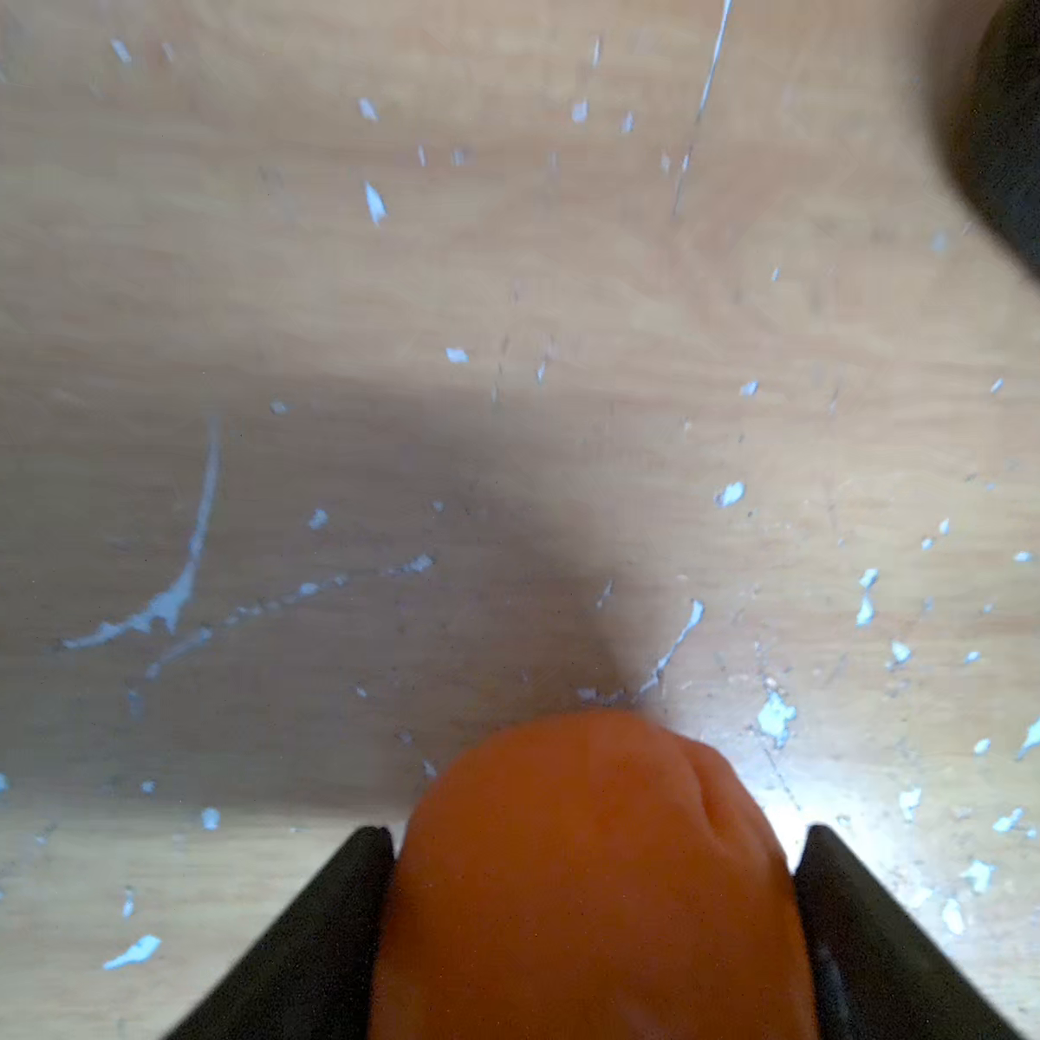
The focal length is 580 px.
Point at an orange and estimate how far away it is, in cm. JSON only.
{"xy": [592, 904], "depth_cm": 7.0}
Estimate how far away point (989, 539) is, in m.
0.15
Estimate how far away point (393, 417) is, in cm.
13.3
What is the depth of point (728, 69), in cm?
14.2
